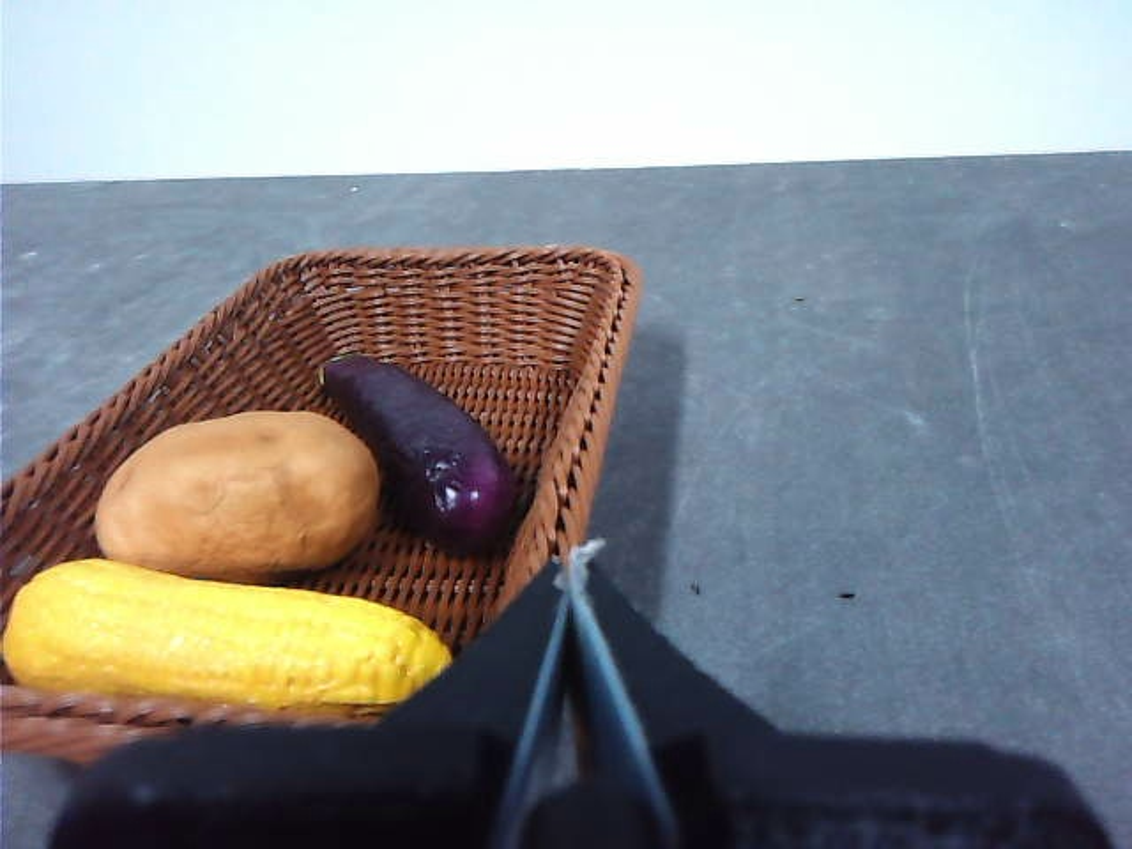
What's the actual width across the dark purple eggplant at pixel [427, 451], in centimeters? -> Close to 3.7 centimeters.
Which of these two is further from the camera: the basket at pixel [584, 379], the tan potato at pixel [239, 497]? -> The farther one is the basket.
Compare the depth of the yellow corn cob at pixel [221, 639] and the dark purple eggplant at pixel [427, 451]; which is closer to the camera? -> the yellow corn cob
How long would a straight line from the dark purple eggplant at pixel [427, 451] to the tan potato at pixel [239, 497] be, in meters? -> Looks like 0.062 meters.
